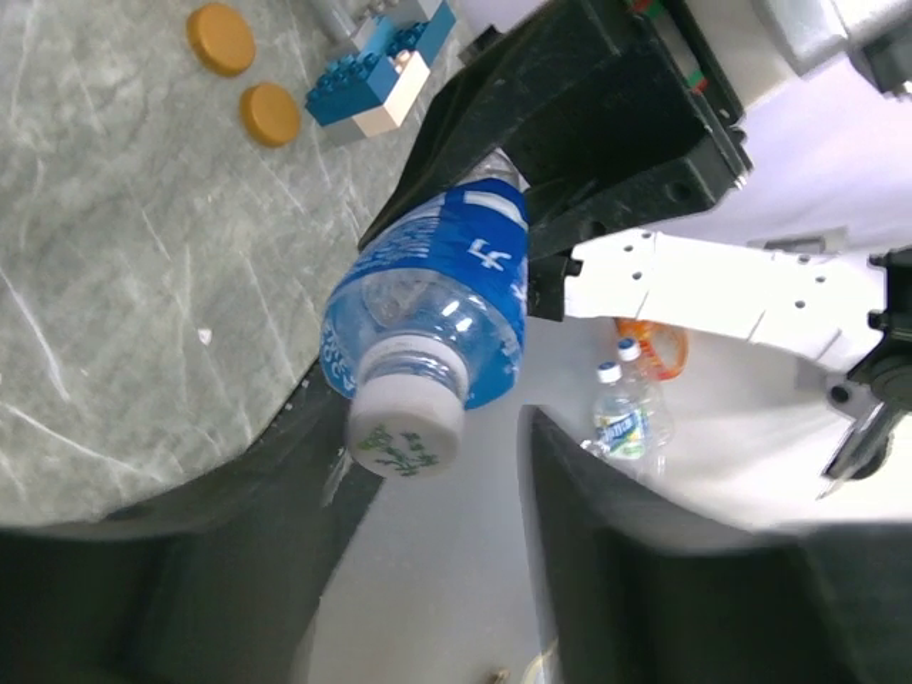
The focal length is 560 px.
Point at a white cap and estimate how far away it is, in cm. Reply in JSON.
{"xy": [629, 348], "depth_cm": 81.9}
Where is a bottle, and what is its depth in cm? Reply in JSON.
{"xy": [422, 338], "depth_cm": 14.9}
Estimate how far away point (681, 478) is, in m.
1.037
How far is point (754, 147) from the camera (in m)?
0.593
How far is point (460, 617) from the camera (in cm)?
54.3
